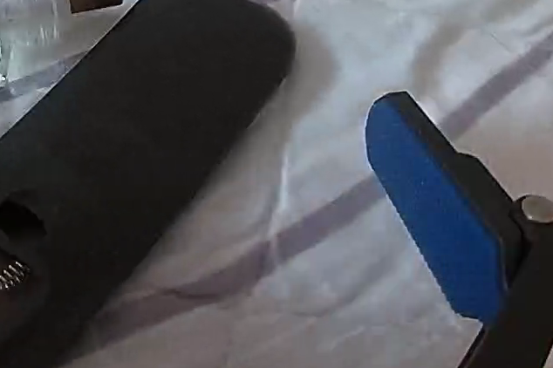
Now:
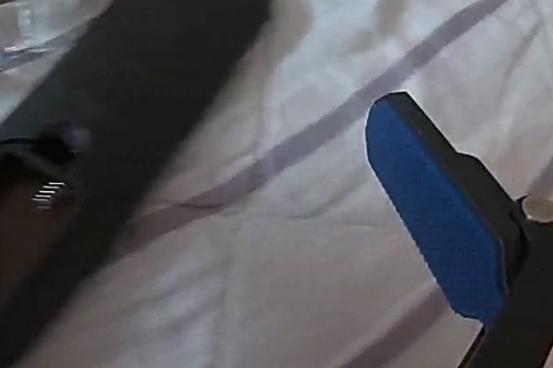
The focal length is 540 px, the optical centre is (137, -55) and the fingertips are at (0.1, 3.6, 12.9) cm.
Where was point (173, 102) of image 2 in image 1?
[168, 169]
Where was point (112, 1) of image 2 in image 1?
[102, 37]
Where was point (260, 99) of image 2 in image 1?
[272, 169]
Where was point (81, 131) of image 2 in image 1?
[51, 198]
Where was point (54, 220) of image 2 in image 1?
[19, 300]
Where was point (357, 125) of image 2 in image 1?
[382, 203]
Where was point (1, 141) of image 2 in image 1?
out of view
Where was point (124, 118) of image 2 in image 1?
[105, 184]
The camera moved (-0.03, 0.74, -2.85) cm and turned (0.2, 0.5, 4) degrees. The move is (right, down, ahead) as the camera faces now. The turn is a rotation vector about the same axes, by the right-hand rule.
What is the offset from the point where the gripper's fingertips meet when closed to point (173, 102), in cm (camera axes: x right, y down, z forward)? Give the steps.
Same point in image 1: (168, 169)
Lens distortion: too large to triangulate
Depth by eye ~ 14.0 cm
Right of the camera = (x - centre x) * depth / focal length = (173 - 137) * 14.0 / 540 = 0.9 cm
Down from the camera = (y - centre y) * depth / focal length = (102 - (-55)) * 14.0 / 540 = 4.1 cm
From the fingertips = (right, down, depth) - fingertips = (0.9, 4.1, 14.0) - (0.1, 3.6, 12.9) = (0.8, 0.5, 1.1) cm
Would closing now pinch that exact spot? maybe
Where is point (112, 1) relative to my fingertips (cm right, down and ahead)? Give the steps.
Same point in image 1: (102, 37)
Lens distortion: small
With the camera's turn undone = (102, 37) rotated by (-0.2, -0.5, -4) degrees = (104, 41)
Disparity in y = 41 - 1 = 40 px
Pixels from centre = 41 - (-55) = 96 px
Depth = (focal length * move down - pixels from centre * move ahead) / disparity = (540 * 0.74 - 96 * (-2.85)) / 40 = (399.6 - (-273.6)) / 40 = 673.2 / 40 = 16.8 cm
Right of the camera = (x - centre x) * depth / focal length = (112 - 137) * 16.8 / 540 = -0.8 cm
Down from the camera = (y - centre y) * depth / focal length = (1 - (-55)) * 16.8 / 540 = 1.7 cm
From the fingertips = (right, down, depth) - fingertips = (-0.8, 1.7, 16.8) - (0.1, 3.6, 12.9) = (-0.9, -1.9, 3.9) cm
Would closing now pinch that exact spot? no
